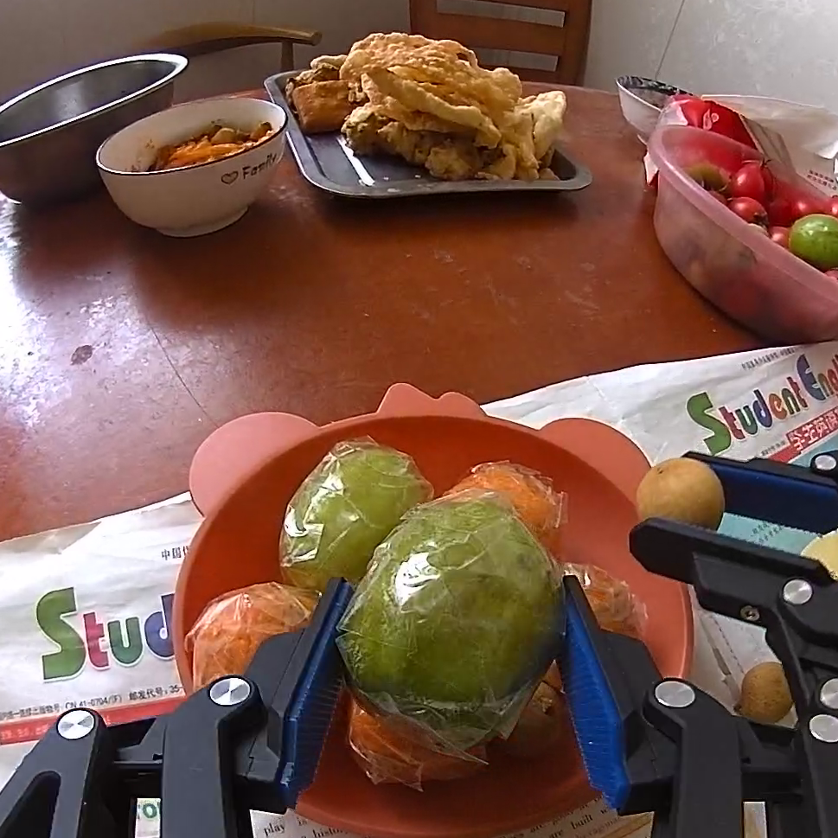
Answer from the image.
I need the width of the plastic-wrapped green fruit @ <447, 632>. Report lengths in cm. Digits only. 3.9
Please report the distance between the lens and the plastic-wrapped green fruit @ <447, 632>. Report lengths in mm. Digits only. 89
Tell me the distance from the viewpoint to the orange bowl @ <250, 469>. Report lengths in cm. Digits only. 15.8
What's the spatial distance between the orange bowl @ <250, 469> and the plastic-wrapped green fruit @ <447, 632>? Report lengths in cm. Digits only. 9.6
